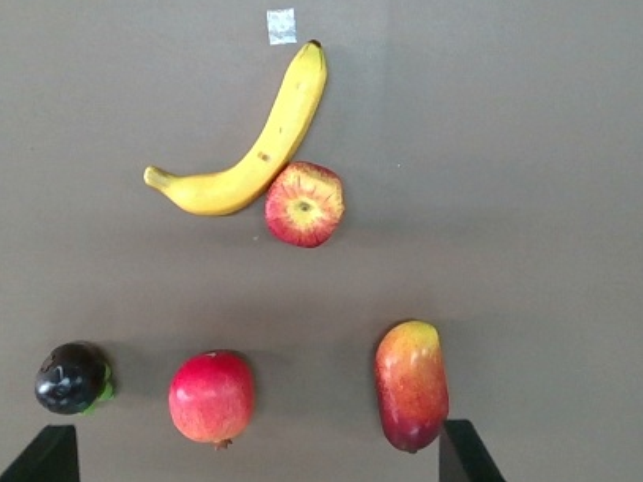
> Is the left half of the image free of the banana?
no
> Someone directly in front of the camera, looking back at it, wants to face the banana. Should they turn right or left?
right
